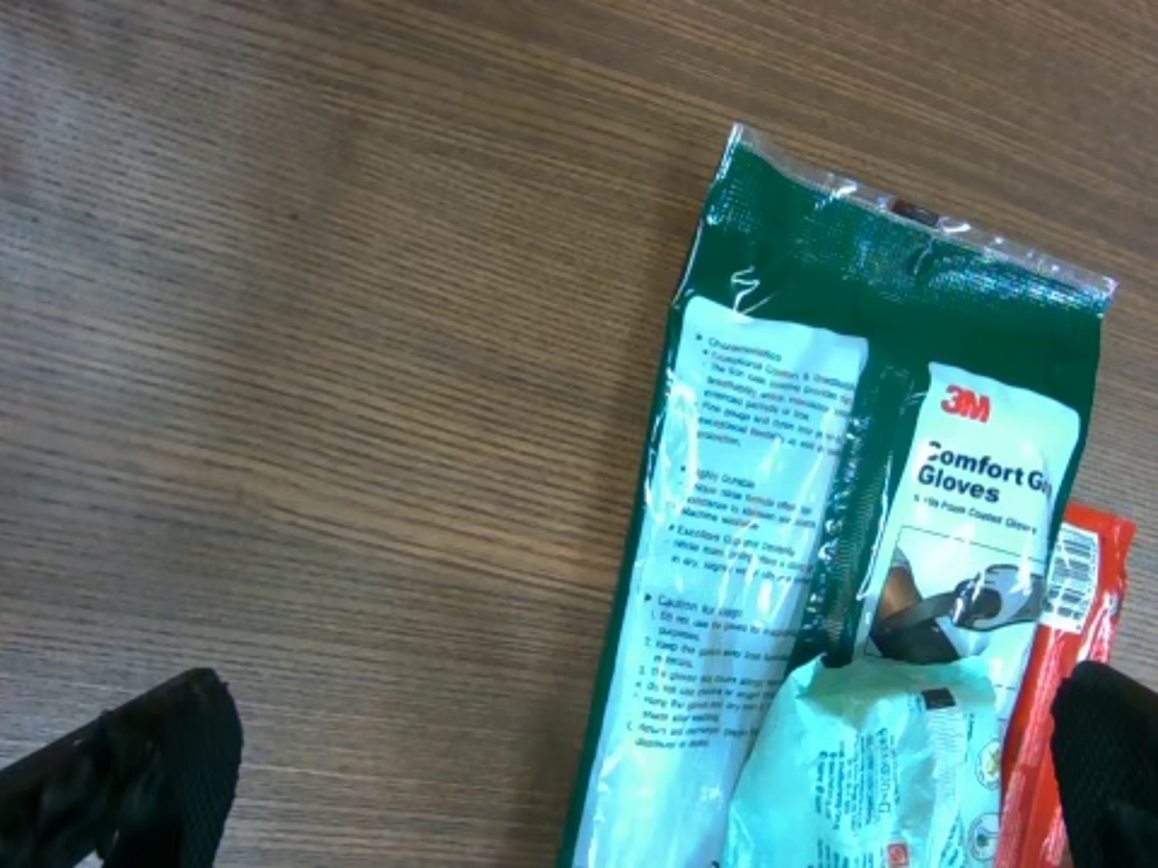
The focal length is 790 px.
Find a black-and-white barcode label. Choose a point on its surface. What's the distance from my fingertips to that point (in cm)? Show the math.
Where the fingertips would meet: at (641, 713), depth ≈ 9.5 cm
Black-and-white barcode label: at (1072, 562), depth ≈ 23.8 cm
Forward = object depth - fingertip depth = 23.8 - 9.5 = 14.3 cm
Right of the fingertips ≈ 13.0 cm
Down from the fingertips ≈ 0.5 cm
Distance = sqrt(forward^2 + right^2 + down^2) = sqrt(14.3^2 + 13.0^2 + 0.5^2) = 19.3 cm
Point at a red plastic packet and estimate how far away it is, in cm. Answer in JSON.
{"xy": [1077, 625], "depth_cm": 23.8}
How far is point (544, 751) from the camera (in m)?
0.207
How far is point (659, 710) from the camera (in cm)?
19.6
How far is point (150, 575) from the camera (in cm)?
18.1
